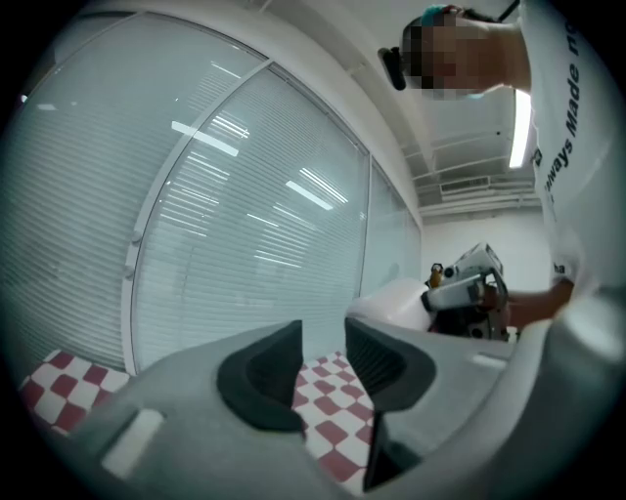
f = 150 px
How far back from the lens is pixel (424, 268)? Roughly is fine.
Around 105 inches.

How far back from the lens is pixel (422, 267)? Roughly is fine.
Around 107 inches.

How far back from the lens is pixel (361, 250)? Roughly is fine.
Around 42 inches.

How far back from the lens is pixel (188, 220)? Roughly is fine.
Around 15 inches.

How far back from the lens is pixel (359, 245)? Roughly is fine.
Around 42 inches.

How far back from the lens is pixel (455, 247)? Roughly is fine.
Around 94 inches.

